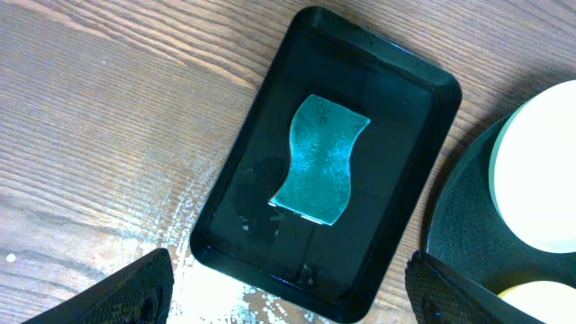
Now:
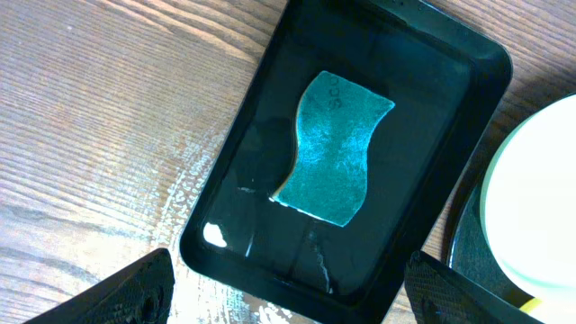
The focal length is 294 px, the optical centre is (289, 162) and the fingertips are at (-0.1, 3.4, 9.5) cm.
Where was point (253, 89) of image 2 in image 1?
[253, 110]
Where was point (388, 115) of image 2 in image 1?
[365, 130]
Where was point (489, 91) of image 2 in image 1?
[446, 110]
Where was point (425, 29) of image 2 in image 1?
[391, 62]
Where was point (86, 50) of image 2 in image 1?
[116, 80]
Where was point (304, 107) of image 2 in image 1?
[296, 123]
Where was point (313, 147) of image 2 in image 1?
[304, 156]
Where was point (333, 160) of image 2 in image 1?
[321, 167]
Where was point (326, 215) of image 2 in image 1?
[316, 214]
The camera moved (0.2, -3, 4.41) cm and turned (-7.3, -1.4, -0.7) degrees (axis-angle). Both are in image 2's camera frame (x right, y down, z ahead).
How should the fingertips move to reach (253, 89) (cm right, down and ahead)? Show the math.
Match in image 1: (253, 110)
Lens distortion: small
Corrected for the turn = (253, 110) rotated by (7.3, 1.4, 0.7) degrees = (260, 70)
Parallax in y = 70 - 89 = -19 px
Pixels from centre = 70 - 162 = -92 px
Depth = (focal length × move down - pixels from centre × move ahead) / parallax = (294 × (-3) - (-92) × 4.41) / (-19) = (-882 - (-405.72)) / (-19) = -476.28 / (-19) = 25.1 cm
Right of the camera = (x - centre x) × depth / focal length = (253 - 289) × 25.1 / 294 = -3.1 cm
Down from the camera = (y - centre y) × depth / focal length = (89 - 162) × 25.1 / 294 = -6.2 cm
From the fingertips = (right, down, depth) - fingertips = (-3.1, -6.2, 25.1) - (-0.1, 3.4, 9.5) = (-3.0, -9.6, 15.6) cm
Would the fingertips close on that exact spot? no
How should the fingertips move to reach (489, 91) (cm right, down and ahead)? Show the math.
Match in image 1: (446, 110)
Lens distortion: small
Corrected for the turn = (446, 110) rotated by (7.3, 1.4, 0.7) degrees = (461, 71)
Parallax in x = 461 - 489 = -28 px
Pixels from centre = 461 - 289 = 172 px
Depth = (focal length × move right - pixels from centre × move ahead) / parallax = (294 × 0.2 - 172 × 4.41) / (-28) = (58.8 - 758.52) / (-28) = -699.72 / (-28) = 25.0 cm
Right of the camera ≈ 17.2 cm
Down from the camera ≈ -6.1 cm
From the fingertips = (right, down, depth) - fingertips = (17.2, -6.1, 25.0) - (-0.1, 3.4, 9.5) = (17.3, -9.5, 15.5) cm
Would the fingertips close on that exact spot? no
